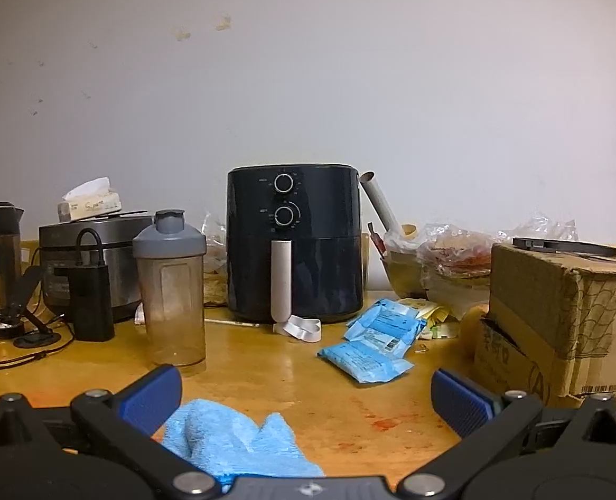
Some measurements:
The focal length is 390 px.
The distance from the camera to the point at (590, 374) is 22.9cm.
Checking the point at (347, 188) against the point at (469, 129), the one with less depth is the point at (347, 188).
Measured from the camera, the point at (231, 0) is 108.2cm away.
